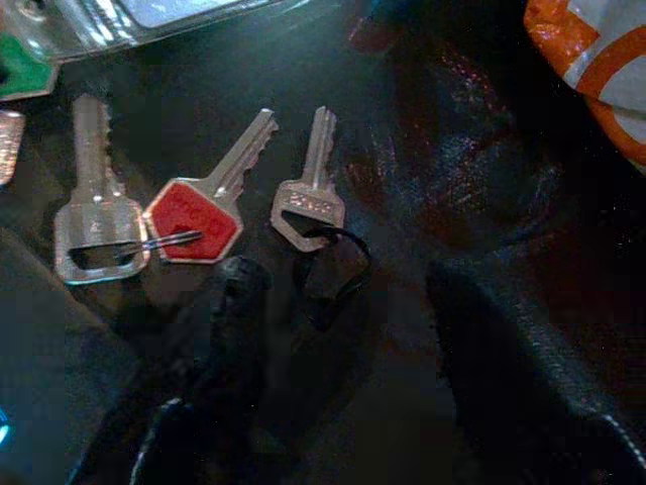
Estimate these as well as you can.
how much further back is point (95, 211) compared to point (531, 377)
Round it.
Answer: approximately 4 cm
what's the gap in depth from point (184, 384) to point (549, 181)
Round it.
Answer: approximately 8 cm
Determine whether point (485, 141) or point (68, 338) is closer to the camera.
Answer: point (68, 338)
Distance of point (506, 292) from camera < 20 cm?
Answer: yes
